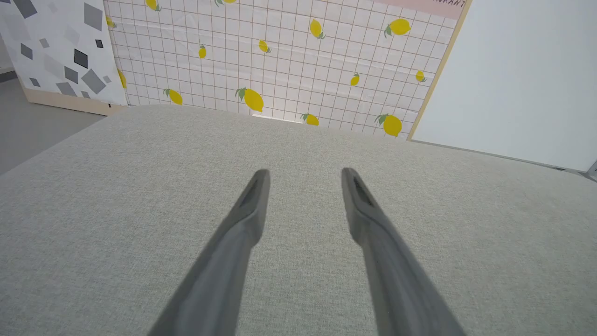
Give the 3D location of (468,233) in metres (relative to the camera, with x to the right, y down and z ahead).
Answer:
(0.193, 0.083, 0.251)

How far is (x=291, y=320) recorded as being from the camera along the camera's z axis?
16.4 centimetres

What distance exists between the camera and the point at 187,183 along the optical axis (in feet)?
0.853

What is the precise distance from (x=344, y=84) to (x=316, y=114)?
0.165 meters

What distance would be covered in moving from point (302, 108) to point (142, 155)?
72.0 centimetres

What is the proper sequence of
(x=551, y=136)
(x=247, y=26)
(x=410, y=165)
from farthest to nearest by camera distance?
(x=551, y=136) > (x=247, y=26) > (x=410, y=165)

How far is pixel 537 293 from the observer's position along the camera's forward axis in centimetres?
20.2

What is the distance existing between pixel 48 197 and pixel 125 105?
98.7 centimetres

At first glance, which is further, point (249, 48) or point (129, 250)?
point (249, 48)

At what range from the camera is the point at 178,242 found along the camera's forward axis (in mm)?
201

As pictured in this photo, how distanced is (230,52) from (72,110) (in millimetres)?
886

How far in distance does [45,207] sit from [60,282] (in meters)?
0.100

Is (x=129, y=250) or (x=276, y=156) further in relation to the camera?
(x=276, y=156)

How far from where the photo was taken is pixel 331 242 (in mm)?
218

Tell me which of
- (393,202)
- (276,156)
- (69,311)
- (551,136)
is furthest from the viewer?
(551,136)

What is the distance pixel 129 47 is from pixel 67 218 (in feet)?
3.057

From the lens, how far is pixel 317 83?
88.7cm

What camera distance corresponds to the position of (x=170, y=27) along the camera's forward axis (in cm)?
81.5

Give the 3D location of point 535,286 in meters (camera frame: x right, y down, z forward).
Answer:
(0.233, 0.125, 0.207)

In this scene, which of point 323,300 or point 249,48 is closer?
point 323,300

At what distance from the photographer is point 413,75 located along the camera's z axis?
0.840 m

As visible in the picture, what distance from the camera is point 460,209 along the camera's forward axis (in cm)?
28.3

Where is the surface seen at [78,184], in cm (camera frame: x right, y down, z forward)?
(-24.6, 2.8, 24.4)
